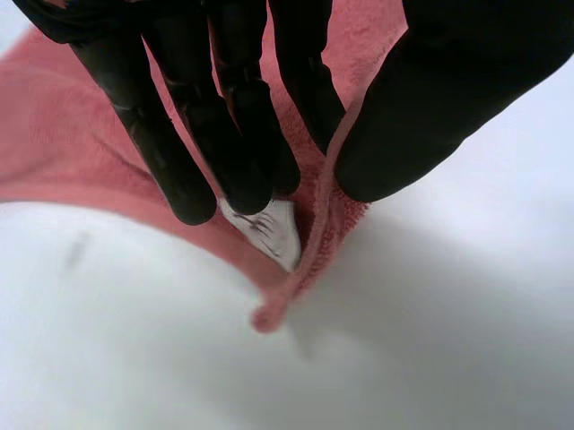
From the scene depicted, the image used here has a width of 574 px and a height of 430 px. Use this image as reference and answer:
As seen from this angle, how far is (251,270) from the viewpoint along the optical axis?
0.719 feet

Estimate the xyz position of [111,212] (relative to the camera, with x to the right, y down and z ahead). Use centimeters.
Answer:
(-12.7, -0.4, 25.2)

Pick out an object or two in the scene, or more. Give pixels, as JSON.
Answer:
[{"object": "white label", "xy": [269, 228]}, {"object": "towel", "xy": [317, 233]}]

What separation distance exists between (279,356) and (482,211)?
0.474ft

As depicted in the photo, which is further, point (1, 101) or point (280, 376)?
point (1, 101)

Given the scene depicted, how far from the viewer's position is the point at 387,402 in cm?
18.3

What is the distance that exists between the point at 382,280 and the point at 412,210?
0.152 feet

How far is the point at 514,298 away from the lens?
0.189 metres

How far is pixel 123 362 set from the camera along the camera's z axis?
21.6cm

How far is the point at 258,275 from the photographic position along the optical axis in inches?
8.56

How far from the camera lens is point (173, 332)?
0.710 feet

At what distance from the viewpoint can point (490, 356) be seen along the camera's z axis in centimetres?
18.2

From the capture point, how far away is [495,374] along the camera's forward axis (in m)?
0.179

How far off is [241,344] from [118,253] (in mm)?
109

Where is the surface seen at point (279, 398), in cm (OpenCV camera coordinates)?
(-0.5, 10.0, 19.3)

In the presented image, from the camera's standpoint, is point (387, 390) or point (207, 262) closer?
point (387, 390)

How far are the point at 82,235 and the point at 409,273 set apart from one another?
0.225 m

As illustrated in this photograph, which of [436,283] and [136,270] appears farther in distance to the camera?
[136,270]
